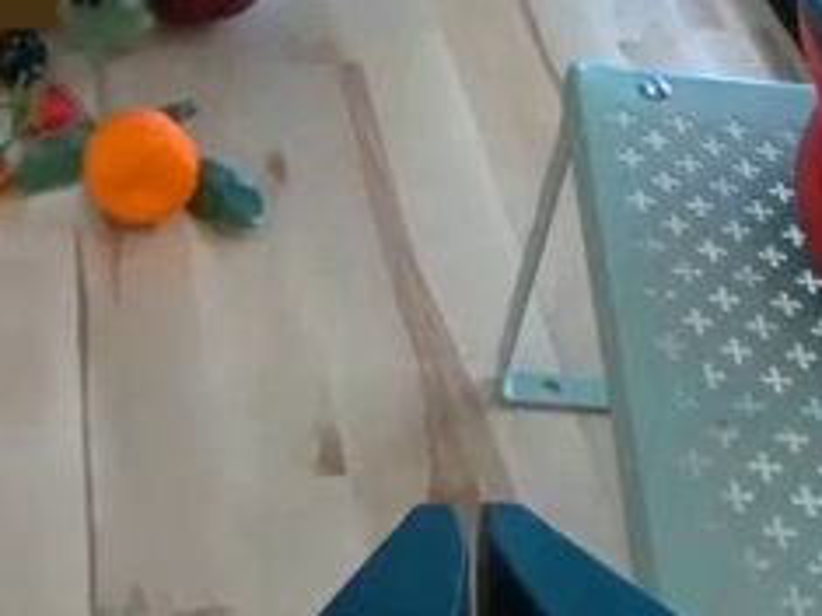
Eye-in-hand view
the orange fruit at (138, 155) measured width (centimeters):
4.2
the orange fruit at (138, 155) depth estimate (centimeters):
42.5
